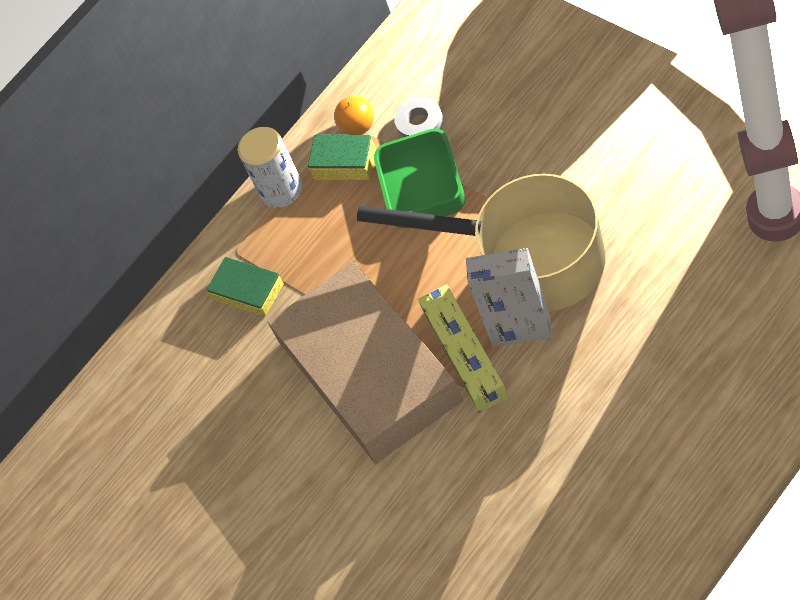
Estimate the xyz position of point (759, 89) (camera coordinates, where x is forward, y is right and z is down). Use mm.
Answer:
(2601, 453, -265)

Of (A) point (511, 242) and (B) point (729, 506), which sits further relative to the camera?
(A) point (511, 242)

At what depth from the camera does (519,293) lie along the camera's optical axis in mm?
2734

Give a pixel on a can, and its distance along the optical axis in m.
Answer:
(270, 167), 2.964 m

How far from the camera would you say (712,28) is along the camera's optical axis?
164.29 inches

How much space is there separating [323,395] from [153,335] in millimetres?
309

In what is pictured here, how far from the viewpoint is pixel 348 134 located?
10.063 ft

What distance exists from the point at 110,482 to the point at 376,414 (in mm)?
403

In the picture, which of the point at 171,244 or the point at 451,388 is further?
the point at 171,244

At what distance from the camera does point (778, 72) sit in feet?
13.394

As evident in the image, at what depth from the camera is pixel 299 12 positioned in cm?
340.1

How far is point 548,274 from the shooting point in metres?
2.778

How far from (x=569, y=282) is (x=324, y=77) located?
0.897 metres

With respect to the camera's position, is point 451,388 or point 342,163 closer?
point 451,388

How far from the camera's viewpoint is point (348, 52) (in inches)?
140.49

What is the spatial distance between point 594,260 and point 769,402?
1.013ft

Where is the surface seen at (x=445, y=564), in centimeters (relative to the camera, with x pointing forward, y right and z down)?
(270.2, 6.0, 34.7)

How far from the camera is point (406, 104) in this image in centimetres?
307.7

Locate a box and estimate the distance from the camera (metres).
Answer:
(509, 297), 2.741 metres
